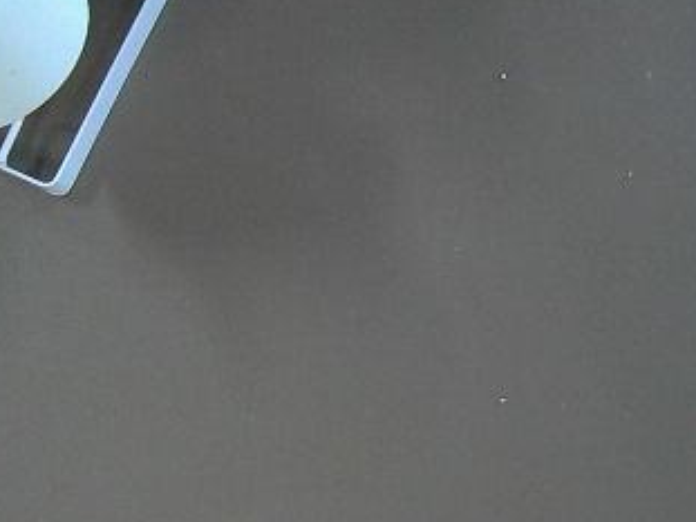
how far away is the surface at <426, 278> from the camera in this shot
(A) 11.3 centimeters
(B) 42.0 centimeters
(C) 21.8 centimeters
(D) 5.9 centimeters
B
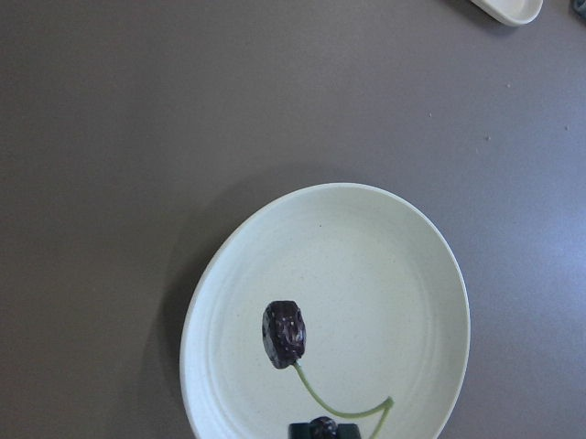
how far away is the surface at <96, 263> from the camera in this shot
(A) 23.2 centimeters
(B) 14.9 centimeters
A
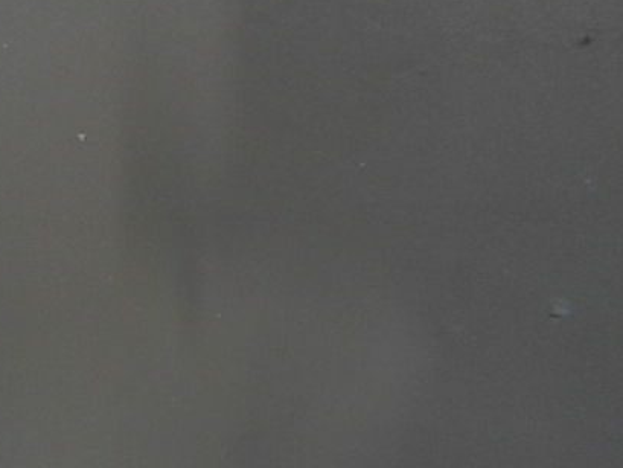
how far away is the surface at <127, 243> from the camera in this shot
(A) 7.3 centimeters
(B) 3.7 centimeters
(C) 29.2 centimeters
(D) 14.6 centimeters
C
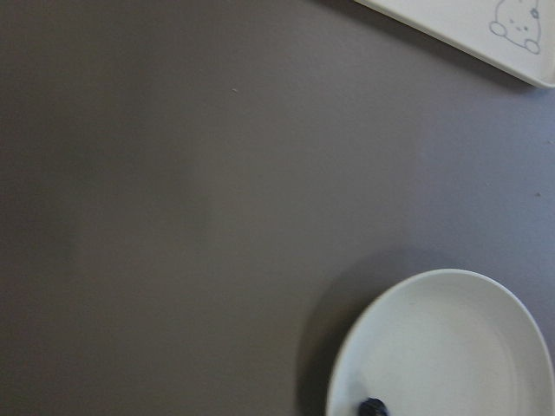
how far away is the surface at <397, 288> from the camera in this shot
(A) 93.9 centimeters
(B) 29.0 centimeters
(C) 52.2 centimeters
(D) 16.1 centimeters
B
